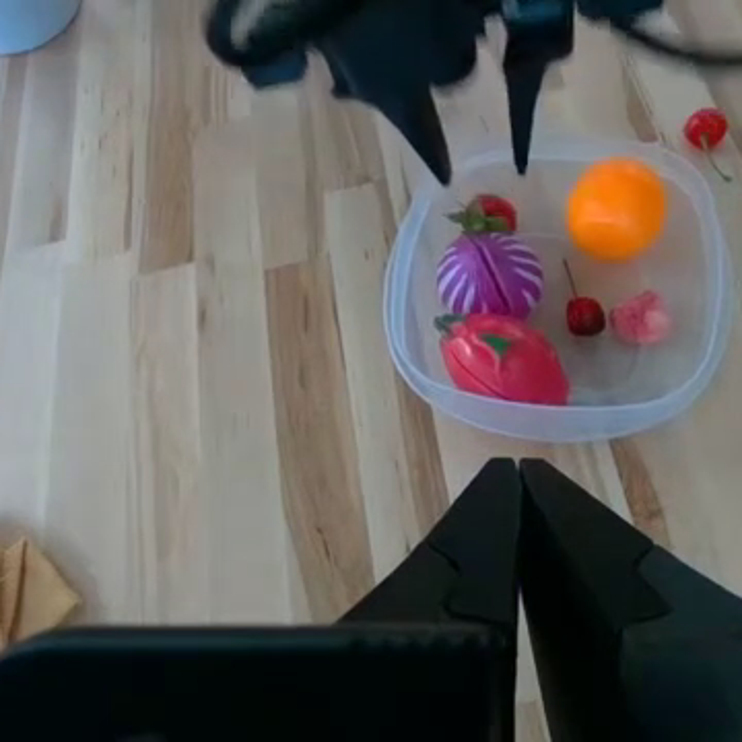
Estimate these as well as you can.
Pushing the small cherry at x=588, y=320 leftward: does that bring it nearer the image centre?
yes
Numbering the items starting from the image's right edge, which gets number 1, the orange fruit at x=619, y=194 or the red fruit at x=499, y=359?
the orange fruit
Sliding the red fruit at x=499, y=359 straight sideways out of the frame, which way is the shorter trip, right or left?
right
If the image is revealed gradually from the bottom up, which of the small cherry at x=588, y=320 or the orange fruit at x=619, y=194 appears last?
the orange fruit
